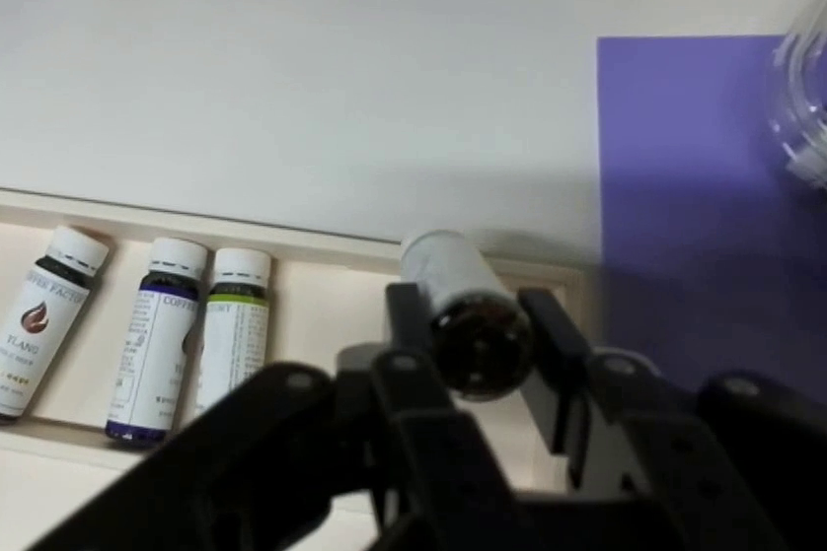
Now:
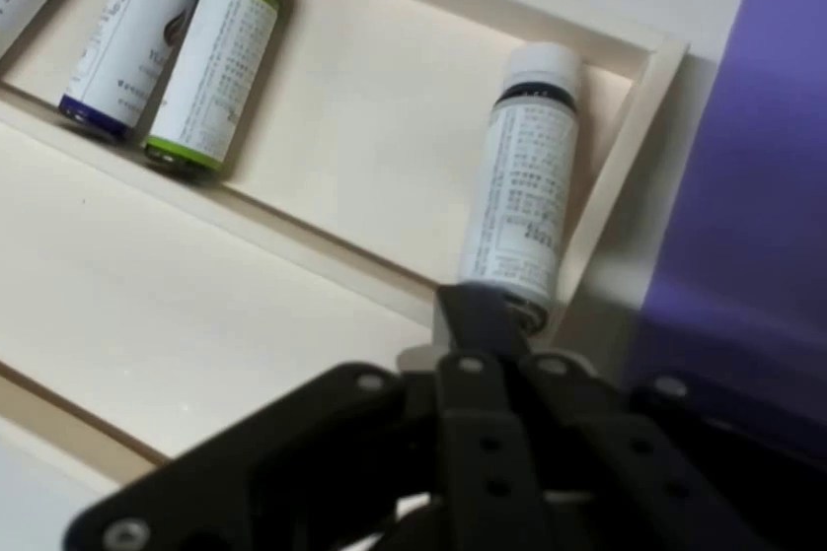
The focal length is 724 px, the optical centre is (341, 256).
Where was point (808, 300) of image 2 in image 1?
hidden
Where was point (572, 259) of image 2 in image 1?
hidden
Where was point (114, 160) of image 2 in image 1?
hidden
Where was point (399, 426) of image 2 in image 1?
on the gripper
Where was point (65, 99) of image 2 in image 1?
[110, 424]
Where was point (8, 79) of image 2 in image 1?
[35, 413]
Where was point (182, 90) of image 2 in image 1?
[214, 393]
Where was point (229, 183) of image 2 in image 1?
hidden
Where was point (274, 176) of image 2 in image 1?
hidden
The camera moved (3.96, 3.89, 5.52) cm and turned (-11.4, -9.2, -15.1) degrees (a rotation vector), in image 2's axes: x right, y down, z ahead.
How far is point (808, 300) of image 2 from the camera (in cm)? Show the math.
Match in image 1: hidden, so can't triangulate
Depth by eye ≈ 19.7 cm
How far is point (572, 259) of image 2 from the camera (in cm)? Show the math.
Match in image 1: hidden, so can't triangulate
Depth by eye ≈ 18.7 cm
